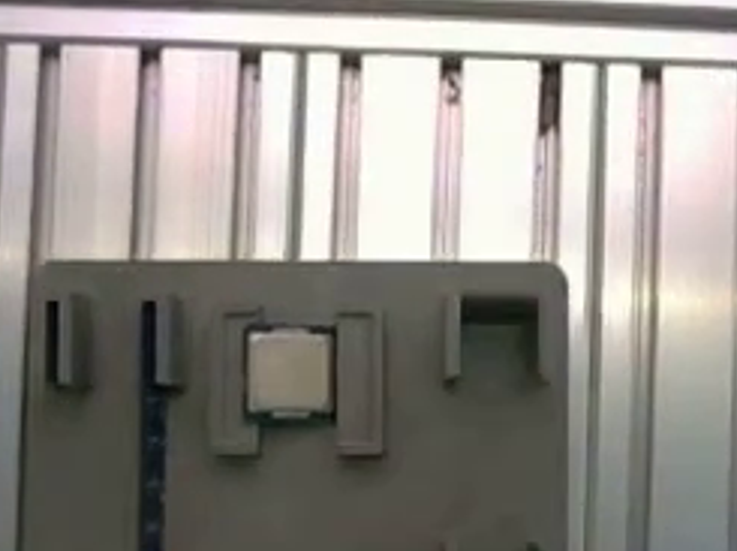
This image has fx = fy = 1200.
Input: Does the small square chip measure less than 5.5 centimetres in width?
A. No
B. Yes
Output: B
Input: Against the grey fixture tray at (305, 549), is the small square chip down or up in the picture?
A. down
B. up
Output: B
